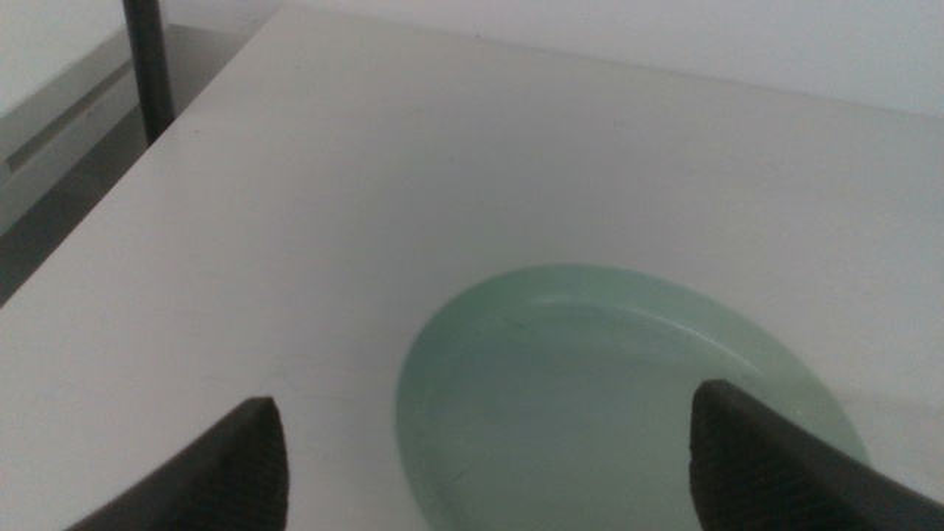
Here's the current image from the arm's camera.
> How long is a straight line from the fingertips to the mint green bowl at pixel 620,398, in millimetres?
179 mm
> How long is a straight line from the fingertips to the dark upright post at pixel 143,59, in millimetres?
339 mm
